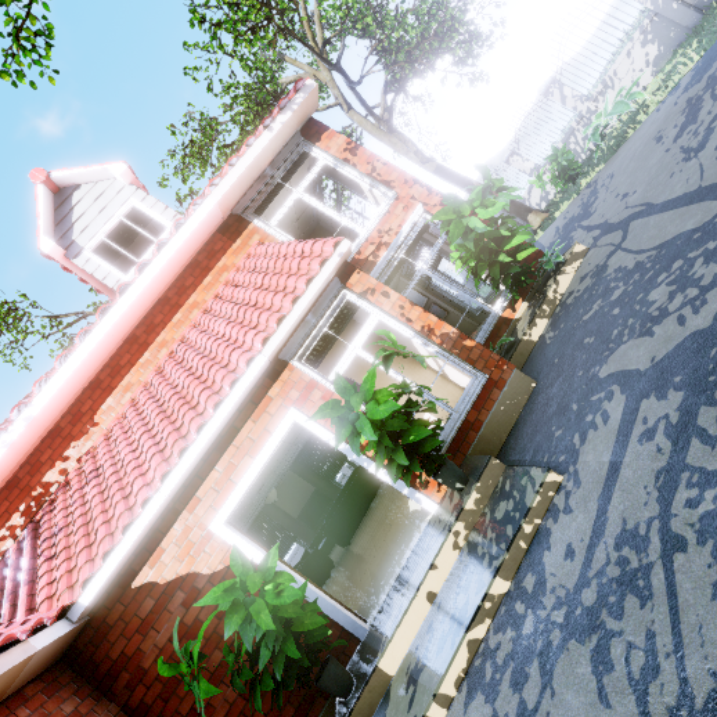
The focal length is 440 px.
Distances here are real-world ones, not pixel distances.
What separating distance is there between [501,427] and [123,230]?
8020 millimetres

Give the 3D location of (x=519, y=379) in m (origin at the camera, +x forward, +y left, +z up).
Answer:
(6.06, -2.20, -0.27)

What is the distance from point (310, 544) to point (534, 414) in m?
12.8

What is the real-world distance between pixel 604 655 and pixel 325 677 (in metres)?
3.14

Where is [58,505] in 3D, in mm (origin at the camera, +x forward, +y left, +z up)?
(6948, 4627, -2250)

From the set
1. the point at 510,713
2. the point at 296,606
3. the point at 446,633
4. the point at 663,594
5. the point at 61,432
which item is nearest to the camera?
the point at 663,594

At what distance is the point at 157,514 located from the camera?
538 centimetres

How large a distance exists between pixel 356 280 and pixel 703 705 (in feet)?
17.4

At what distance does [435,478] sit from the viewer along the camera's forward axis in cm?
505

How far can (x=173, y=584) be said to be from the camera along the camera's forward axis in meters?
5.37

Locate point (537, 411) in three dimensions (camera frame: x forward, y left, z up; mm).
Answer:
(5387, -2164, -625)

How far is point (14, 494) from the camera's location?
747 centimetres

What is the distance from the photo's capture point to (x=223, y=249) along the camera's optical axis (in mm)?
8541

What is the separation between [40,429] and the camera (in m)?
7.49

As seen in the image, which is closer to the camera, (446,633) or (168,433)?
(446,633)

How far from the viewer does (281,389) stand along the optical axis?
5908 mm

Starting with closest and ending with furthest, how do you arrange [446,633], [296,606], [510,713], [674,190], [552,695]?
1. [552,695]
2. [510,713]
3. [446,633]
4. [296,606]
5. [674,190]

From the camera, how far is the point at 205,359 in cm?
660

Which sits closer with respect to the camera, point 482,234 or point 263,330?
point 263,330

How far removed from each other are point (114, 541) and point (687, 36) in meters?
15.5

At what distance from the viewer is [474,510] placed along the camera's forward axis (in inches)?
186

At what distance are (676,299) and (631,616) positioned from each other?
2.70 meters
